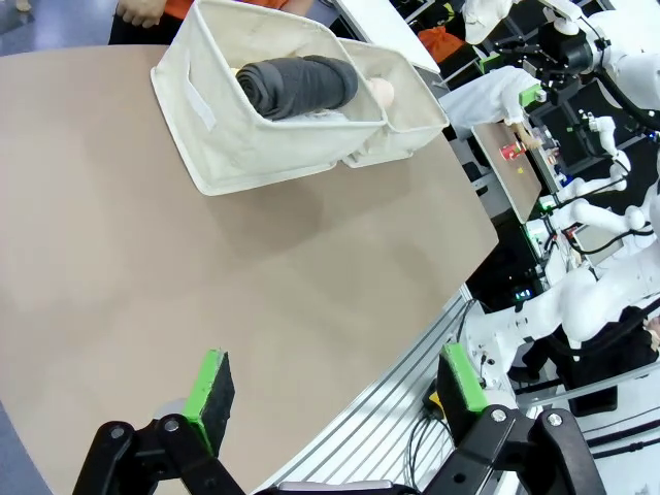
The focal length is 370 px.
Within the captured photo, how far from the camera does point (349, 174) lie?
662 mm

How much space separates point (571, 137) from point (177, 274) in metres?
5.015

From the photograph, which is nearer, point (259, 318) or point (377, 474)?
point (259, 318)

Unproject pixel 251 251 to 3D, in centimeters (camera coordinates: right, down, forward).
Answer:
(-9.7, -0.3, 46.0)

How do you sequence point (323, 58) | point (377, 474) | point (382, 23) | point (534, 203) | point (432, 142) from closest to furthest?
point (323, 58)
point (377, 474)
point (432, 142)
point (382, 23)
point (534, 203)

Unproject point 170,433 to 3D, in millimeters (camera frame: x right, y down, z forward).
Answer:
(-42, 47, 85)

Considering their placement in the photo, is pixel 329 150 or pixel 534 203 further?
pixel 534 203

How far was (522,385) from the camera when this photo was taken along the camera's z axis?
2434 mm

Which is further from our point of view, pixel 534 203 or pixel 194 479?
pixel 534 203

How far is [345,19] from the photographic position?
1.093 meters

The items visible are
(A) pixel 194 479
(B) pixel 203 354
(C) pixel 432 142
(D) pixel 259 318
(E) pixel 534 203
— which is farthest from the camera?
(E) pixel 534 203

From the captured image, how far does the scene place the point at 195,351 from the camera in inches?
14.31

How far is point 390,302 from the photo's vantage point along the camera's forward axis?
23.88 inches

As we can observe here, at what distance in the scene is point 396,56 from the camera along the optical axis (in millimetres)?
773

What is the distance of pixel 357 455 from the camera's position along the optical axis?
2.008 feet

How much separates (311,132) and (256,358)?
269 millimetres

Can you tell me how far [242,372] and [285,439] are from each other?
0.093 metres

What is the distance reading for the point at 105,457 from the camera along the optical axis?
7.4 cm

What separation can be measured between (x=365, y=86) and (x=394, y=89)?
1.010 feet

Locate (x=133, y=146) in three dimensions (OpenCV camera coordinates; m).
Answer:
(-0.235, -0.129, 0.394)

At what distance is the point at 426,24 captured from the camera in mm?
3509

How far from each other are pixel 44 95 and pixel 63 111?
3.8 centimetres

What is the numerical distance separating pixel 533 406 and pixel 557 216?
1.180 m
